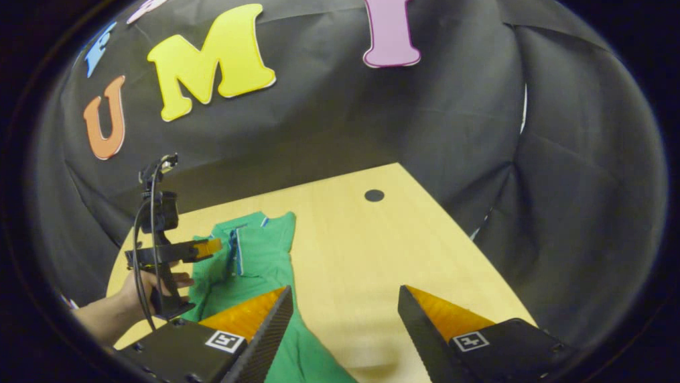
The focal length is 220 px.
Locate the table with one point.
(351,245)
How far does the spot at pixel (312,310) sit from the spot at pixel (297,243)?
Approximately 7.3 inches.
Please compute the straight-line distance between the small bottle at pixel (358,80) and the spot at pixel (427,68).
I'd need a view that shows the small bottle, and this one doesn't.
Less than 60 inches from the camera: is that where the spot at pixel (232,202) is? Yes or no?
yes
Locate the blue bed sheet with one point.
This photo doesn't show any blue bed sheet.
